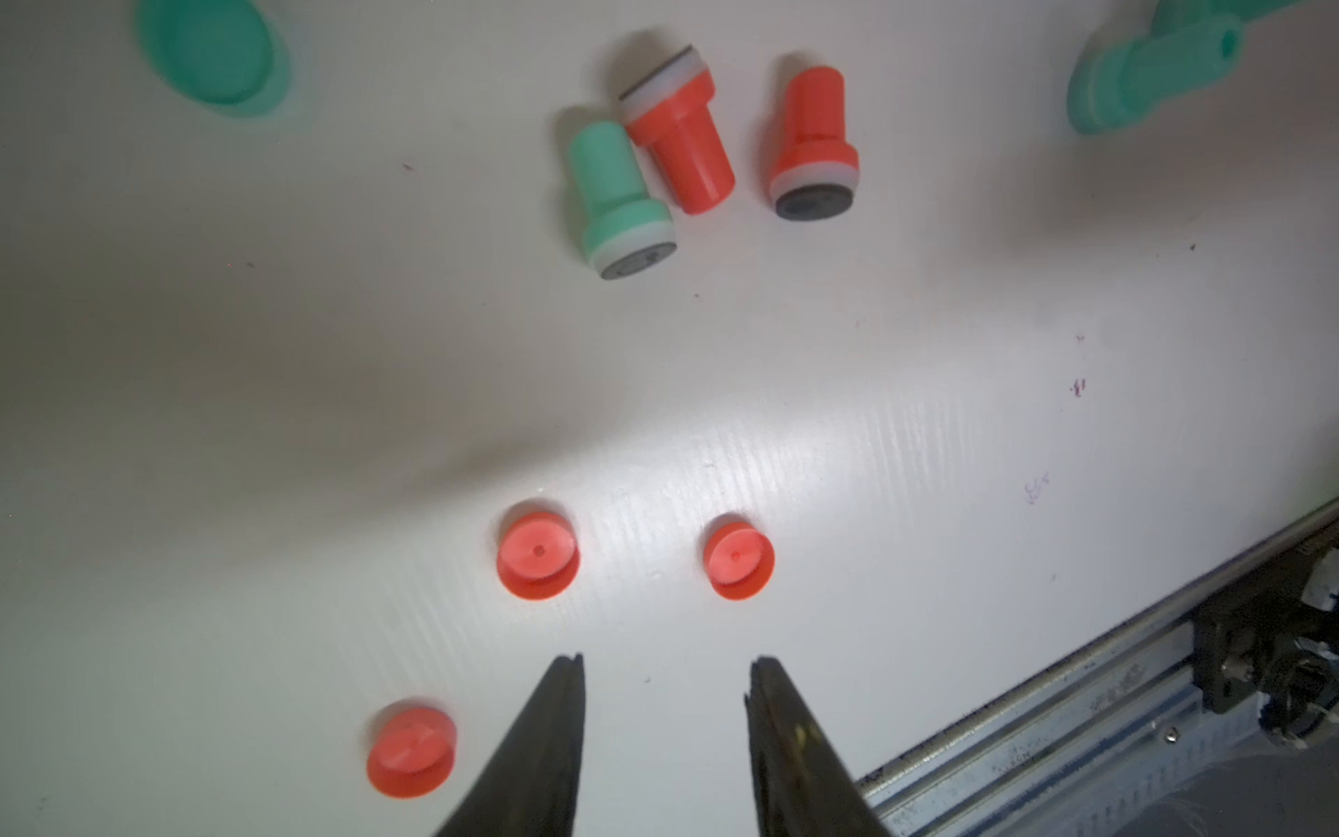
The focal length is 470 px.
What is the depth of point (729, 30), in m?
0.14
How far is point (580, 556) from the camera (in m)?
0.16
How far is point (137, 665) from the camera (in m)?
0.13
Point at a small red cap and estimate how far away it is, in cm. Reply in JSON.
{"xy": [411, 759], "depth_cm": 15.8}
